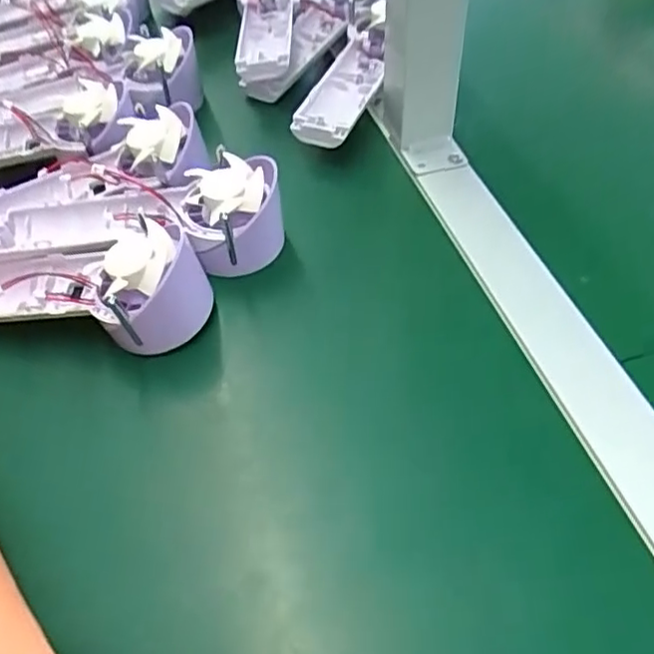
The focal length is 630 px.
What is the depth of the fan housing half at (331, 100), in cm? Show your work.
Edges: (369, 57), (306, 144)
True size: about 8.1 cm
Size in pixels = sqrt((369 - 306)^2 + (144 - 57)^2) = 107 px
Depth = focal length * true size / size in pixels = 630 * 8.1 / 107 = 47.7 cm
